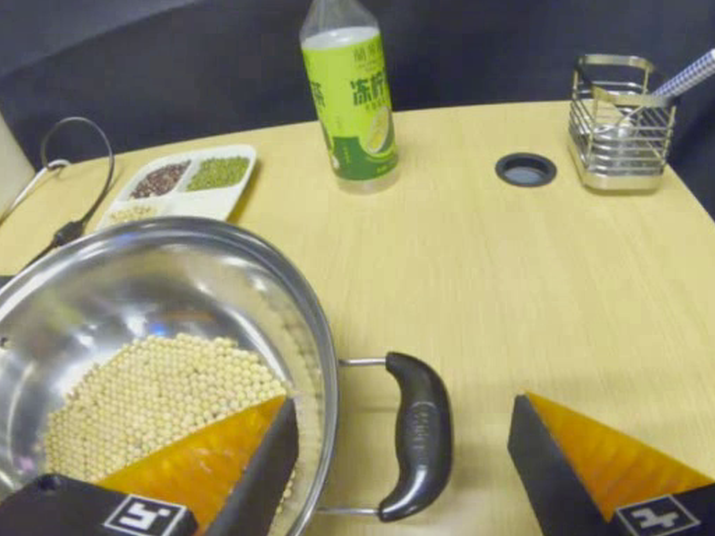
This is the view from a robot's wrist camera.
**Is the spot at (583,70) nearer the camera than the pot @ (115,293), or is it the reverse?
[A] the pot @ (115,293)
[B] the spot at (583,70)**
A

**Check the photo: how much farther is the spot at (631,87) than the spot at (659,487)?
[A] 0.47 m
[B] 0.25 m**
B

**Tell me how far into the scene the spot at (493,321) sits, measured from the camera.
[A] 0.26 m
[B] 0.44 m
[C] 0.73 m**
A

**Calculate the distance from the spot at (245,208) to the pot @ (115,293).
[A] 0.12 m
[B] 0.24 m
[C] 0.17 m
[D] 0.09 m**
C

